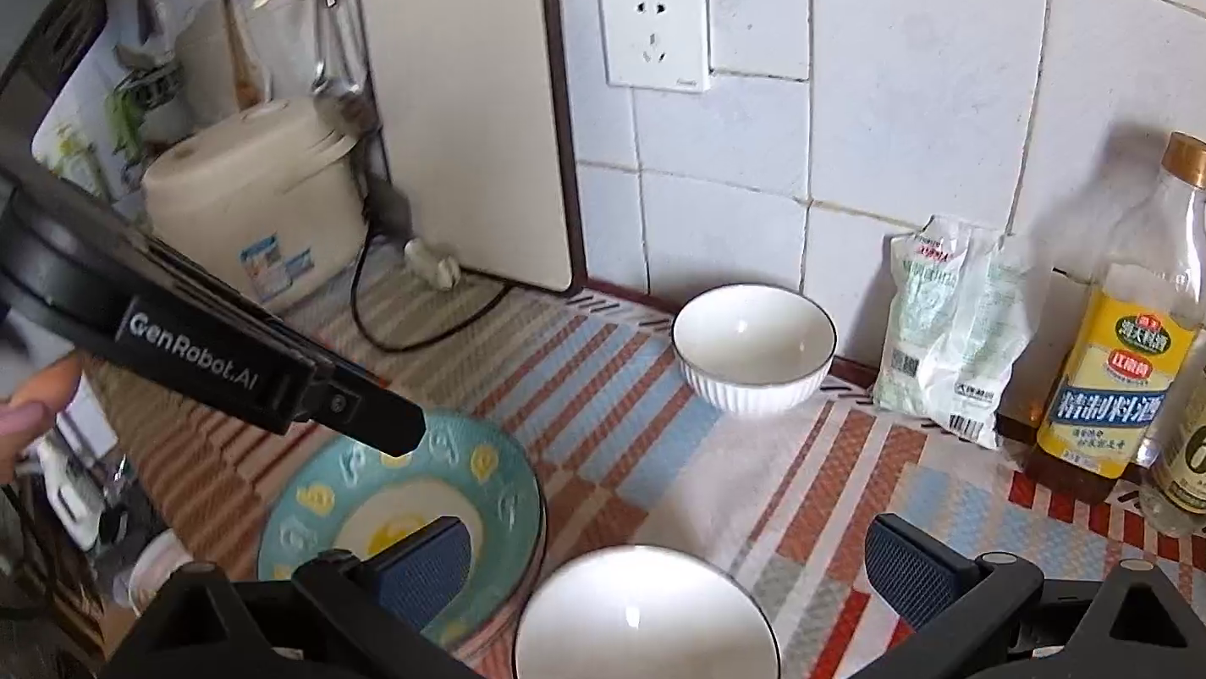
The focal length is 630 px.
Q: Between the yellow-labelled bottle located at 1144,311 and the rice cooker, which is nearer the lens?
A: yellow-labelled bottle
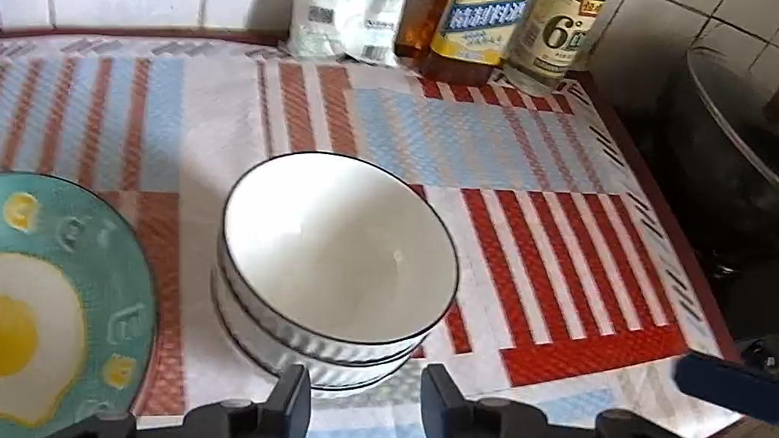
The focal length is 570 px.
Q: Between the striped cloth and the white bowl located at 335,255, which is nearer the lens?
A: white bowl
